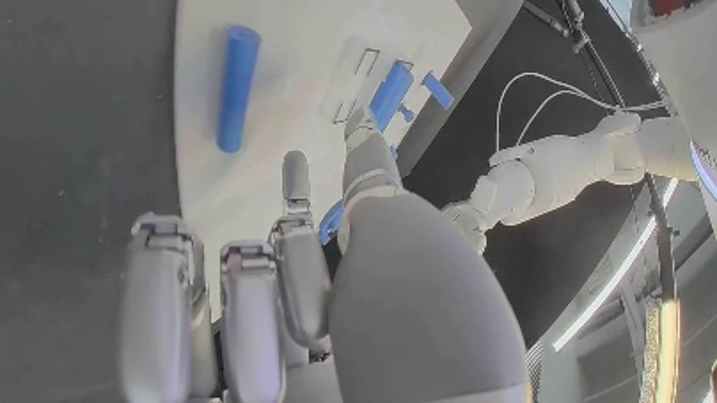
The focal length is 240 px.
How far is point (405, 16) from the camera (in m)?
0.171
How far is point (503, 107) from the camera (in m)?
0.639
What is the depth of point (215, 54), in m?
0.087
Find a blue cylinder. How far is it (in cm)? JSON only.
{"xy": [244, 45], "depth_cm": 8.1}
